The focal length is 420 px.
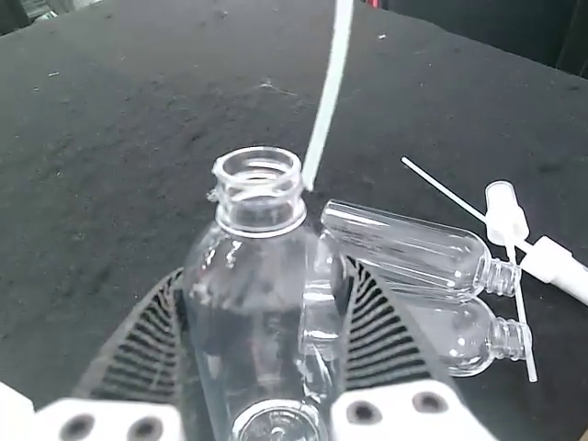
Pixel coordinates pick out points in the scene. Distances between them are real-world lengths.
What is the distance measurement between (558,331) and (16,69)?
0.552m

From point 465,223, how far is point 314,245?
0.667 feet

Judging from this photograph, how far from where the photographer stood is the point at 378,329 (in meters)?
0.099

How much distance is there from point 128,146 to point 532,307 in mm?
319

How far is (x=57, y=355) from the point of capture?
0.233m

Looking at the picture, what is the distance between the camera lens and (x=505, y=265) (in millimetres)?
222

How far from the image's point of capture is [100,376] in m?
0.085

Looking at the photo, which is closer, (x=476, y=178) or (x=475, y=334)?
(x=475, y=334)

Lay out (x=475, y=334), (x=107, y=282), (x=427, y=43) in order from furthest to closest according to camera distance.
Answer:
(x=427, y=43) > (x=107, y=282) > (x=475, y=334)

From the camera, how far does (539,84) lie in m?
0.383

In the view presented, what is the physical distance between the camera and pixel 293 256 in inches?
4.17

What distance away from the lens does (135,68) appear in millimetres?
446

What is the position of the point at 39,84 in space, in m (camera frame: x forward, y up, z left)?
(0.435, 0.138, 0.260)

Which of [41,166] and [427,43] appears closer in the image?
[41,166]

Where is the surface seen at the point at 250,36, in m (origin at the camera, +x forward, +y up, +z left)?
(0.480, 0.206, 0.044)

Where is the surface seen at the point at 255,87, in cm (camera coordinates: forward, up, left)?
(40.3, 12.4, 3.2)

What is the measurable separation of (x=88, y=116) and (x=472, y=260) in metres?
0.350

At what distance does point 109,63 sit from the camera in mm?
456

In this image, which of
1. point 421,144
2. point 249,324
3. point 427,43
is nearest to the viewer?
point 249,324

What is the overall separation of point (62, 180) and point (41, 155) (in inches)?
1.70

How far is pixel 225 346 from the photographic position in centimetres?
11.0

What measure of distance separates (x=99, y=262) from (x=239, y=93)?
0.682 ft

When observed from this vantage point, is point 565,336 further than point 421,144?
No
